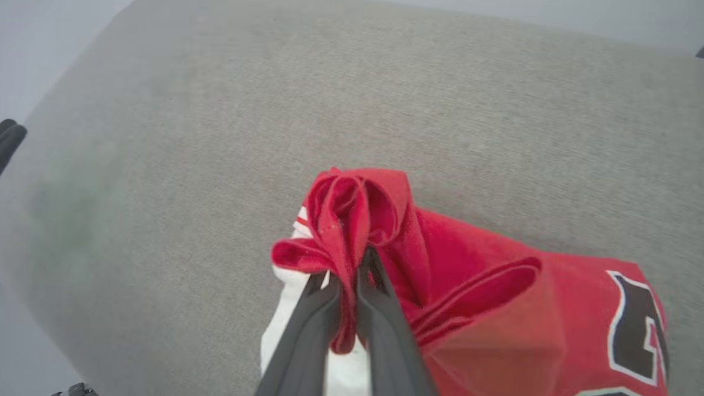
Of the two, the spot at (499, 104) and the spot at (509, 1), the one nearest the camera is the spot at (499, 104).
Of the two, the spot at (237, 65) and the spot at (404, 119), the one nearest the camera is the spot at (404, 119).
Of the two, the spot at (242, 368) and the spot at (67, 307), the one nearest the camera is the spot at (242, 368).
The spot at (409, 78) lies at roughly 27.7 cm from the camera.
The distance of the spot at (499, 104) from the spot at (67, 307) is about 44.1 cm.
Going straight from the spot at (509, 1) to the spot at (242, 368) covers 51.5 cm.
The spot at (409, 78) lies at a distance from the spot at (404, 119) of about 4.9 cm.
